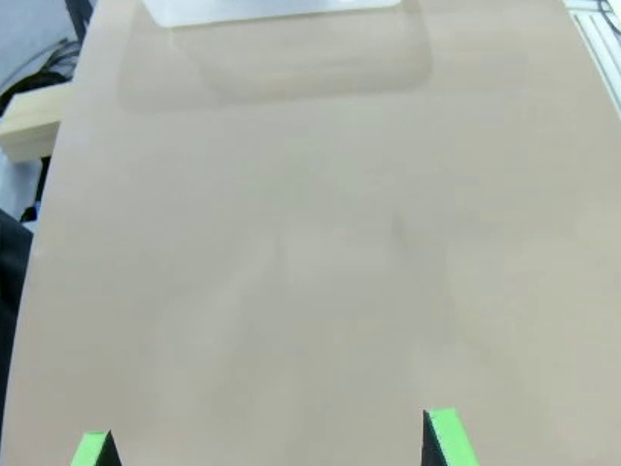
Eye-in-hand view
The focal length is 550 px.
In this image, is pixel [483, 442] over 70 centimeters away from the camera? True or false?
false
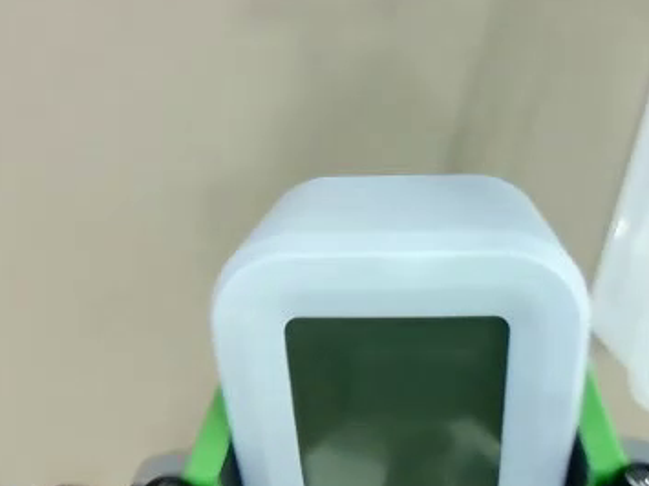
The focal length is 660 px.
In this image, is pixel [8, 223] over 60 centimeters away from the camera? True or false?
false
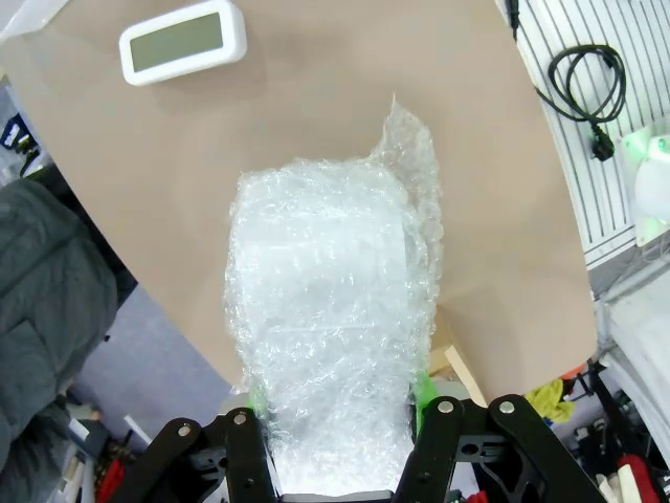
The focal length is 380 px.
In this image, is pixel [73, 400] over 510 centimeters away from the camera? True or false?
false
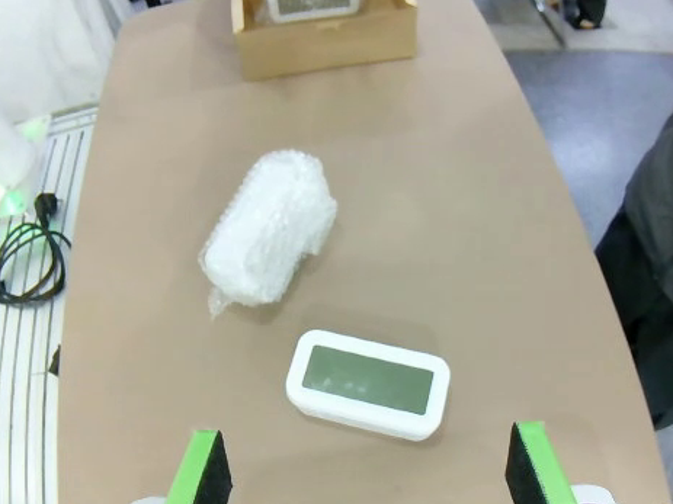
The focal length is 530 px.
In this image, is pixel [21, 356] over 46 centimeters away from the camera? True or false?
true
